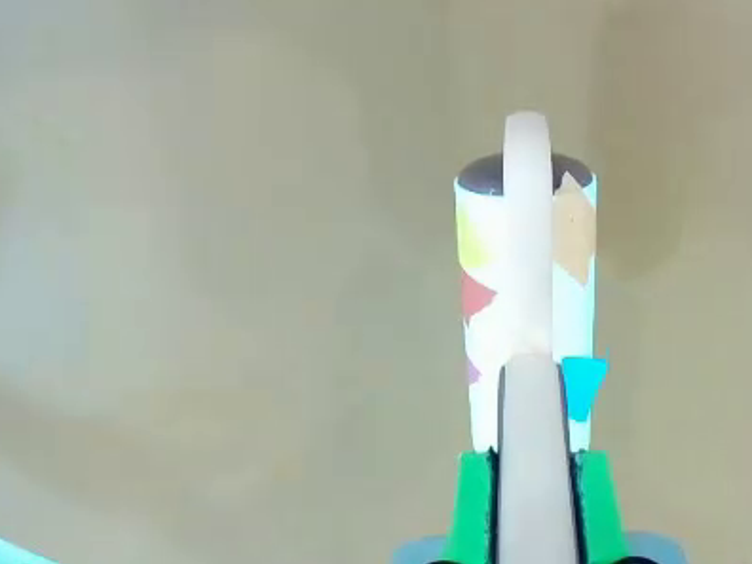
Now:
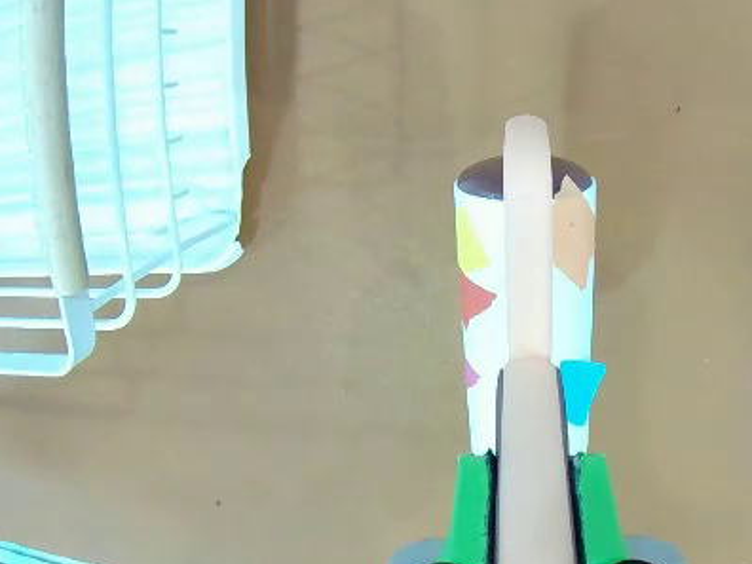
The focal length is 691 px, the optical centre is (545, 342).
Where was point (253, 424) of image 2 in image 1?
[336, 507]
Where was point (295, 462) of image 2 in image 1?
[370, 543]
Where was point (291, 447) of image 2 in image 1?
[369, 530]
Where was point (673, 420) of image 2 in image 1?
[716, 545]
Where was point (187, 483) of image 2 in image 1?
[259, 545]
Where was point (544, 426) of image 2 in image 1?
moved
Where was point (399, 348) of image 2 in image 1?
hidden
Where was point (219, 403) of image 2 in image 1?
[305, 484]
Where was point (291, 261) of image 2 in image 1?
[396, 376]
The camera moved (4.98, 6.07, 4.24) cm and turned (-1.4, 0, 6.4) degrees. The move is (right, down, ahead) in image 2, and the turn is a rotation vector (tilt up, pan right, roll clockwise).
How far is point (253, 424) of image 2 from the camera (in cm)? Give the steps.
Match in image 1: (336, 507)
Lens distortion: too large to triangulate
Estimated depth ≈ 37.9 cm
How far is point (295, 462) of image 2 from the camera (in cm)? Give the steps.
Match in image 1: (370, 543)
Lens distortion: too large to triangulate
Estimated depth ≈ 38.8 cm
